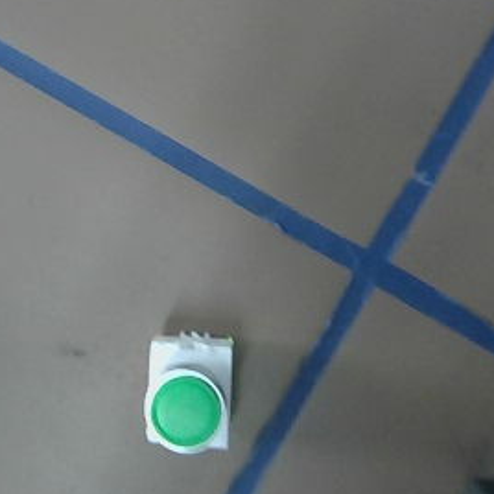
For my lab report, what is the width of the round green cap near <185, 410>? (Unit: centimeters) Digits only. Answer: 2.5
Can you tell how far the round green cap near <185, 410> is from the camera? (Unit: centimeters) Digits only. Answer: 31.1
